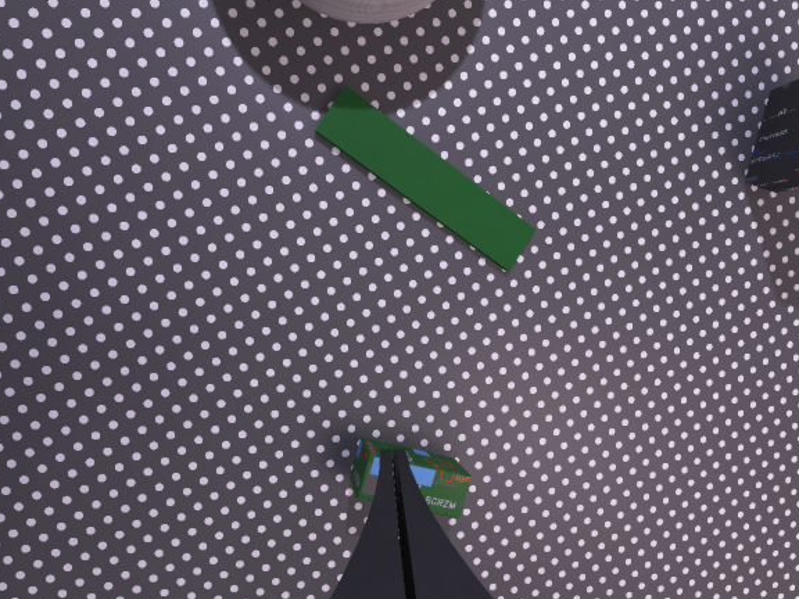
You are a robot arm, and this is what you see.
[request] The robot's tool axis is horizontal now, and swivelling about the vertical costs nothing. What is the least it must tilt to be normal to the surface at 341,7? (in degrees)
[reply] 5°
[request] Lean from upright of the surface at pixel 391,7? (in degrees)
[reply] 4°
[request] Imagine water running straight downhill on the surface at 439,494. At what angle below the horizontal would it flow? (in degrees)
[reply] 0°
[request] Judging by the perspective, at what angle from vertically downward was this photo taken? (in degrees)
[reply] 14°
